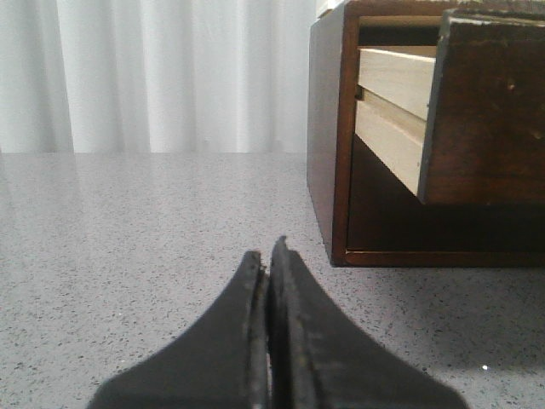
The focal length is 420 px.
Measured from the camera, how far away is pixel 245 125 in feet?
2.472

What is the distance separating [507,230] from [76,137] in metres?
0.691

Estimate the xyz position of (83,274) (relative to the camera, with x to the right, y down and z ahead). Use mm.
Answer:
(-155, 73, 343)

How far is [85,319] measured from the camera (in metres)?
0.286

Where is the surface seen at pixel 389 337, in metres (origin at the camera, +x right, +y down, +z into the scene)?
(0.074, 0.096, 0.266)

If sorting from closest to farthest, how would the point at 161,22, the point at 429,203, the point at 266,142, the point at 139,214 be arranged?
1. the point at 429,203
2. the point at 139,214
3. the point at 161,22
4. the point at 266,142

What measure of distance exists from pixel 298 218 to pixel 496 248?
19.2 centimetres

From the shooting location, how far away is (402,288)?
0.322 metres

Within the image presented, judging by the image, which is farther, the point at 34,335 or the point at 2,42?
the point at 2,42

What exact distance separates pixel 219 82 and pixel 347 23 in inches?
17.97

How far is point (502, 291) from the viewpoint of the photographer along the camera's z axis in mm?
318

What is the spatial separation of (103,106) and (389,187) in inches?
22.75

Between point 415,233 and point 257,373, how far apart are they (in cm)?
30.3

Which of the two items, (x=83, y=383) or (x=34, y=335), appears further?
(x=34, y=335)

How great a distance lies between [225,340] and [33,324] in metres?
0.269

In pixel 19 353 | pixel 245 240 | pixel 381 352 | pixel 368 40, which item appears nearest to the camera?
pixel 381 352

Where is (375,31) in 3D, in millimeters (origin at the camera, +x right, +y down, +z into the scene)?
(74, -112, 305)

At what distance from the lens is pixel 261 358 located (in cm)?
7.5

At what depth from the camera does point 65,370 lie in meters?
0.240

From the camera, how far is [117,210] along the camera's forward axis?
48.1 cm

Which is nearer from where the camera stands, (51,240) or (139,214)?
(51,240)

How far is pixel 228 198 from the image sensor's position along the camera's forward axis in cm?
52.2

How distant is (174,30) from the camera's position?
0.694 m
